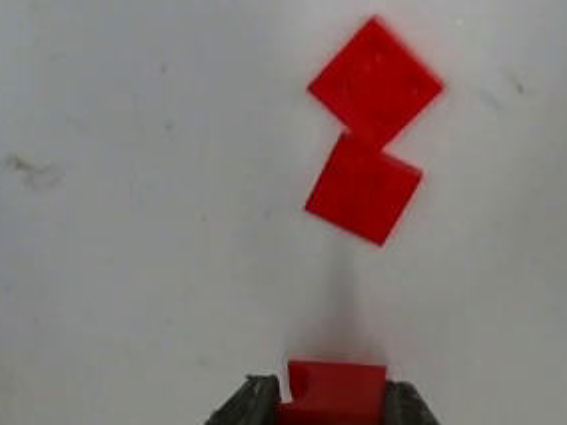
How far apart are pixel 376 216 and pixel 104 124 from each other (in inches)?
1.97

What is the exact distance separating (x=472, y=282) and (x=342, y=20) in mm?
52

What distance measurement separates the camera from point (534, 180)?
0.13m

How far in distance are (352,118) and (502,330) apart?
5.0 cm

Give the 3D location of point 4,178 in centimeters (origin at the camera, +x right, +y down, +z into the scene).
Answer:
(-5.1, -0.6, 15.1)

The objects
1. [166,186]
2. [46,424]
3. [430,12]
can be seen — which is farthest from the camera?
[46,424]

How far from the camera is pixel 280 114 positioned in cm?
13.5

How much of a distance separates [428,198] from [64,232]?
0.07m

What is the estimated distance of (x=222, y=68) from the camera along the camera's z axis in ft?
0.44

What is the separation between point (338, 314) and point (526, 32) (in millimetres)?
62

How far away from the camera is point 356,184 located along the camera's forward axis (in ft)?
0.45

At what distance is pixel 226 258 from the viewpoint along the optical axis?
15.0 cm

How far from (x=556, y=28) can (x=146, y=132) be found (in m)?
0.07

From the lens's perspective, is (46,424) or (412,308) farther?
(46,424)

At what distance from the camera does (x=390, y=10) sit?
0.410 ft

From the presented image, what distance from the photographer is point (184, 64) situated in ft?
0.44

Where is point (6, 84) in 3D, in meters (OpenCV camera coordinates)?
(-0.047, -0.021, 0.143)

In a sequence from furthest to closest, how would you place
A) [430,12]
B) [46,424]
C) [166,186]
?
[46,424] > [166,186] > [430,12]

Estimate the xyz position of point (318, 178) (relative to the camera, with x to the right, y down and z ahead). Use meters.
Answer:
(0.006, -0.006, 0.139)

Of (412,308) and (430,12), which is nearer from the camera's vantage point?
(430,12)

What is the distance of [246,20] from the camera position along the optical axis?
0.426 ft

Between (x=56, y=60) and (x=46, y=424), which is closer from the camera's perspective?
(x=56, y=60)

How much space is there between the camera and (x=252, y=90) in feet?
0.44
